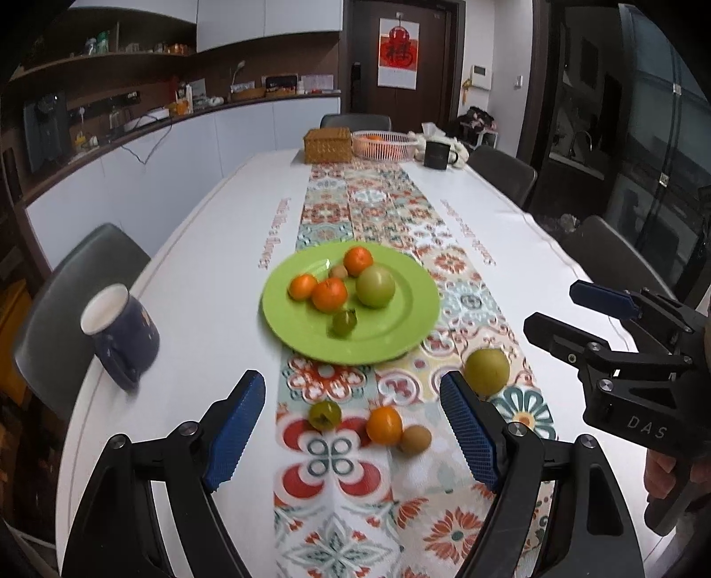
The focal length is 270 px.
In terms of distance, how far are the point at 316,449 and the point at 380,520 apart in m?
0.085

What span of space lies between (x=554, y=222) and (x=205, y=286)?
2.488 m

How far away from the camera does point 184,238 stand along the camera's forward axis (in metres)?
0.474

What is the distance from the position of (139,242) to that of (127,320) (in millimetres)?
977

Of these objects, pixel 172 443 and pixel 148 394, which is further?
pixel 148 394

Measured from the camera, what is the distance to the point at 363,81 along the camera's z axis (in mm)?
1693

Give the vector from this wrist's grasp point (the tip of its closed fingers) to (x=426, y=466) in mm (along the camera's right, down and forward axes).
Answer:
(65, 108, 71)

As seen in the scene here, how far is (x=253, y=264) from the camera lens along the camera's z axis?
0.404 meters

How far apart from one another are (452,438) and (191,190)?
64.78 inches

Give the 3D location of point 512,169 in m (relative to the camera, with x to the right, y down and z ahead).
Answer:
(0.518, -0.428, 0.697)

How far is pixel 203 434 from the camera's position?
71 millimetres

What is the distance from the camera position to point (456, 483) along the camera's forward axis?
0.187 m

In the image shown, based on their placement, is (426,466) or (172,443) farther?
(426,466)

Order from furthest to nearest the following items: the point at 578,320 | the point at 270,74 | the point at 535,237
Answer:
1. the point at 270,74
2. the point at 535,237
3. the point at 578,320

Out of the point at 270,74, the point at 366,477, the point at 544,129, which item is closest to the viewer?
the point at 366,477

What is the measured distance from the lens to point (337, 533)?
0.158m

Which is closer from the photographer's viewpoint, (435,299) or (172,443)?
(172,443)

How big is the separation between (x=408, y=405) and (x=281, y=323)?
0.527ft

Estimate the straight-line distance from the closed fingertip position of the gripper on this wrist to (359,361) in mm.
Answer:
129

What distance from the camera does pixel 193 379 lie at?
25.5cm

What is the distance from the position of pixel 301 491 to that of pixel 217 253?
39.6cm

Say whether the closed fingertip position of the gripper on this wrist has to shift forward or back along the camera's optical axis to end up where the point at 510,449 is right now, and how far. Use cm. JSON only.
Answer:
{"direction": "back", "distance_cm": 6.4}

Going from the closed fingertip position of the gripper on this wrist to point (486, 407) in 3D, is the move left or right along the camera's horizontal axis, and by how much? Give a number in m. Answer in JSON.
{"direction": "right", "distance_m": 0.049}

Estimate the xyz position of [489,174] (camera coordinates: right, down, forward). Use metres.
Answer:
(0.481, -0.447, 0.794)

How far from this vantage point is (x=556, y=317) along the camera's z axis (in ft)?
1.098

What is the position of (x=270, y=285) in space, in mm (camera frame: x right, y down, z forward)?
(-105, -22, 339)

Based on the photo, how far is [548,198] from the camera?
5.388 ft
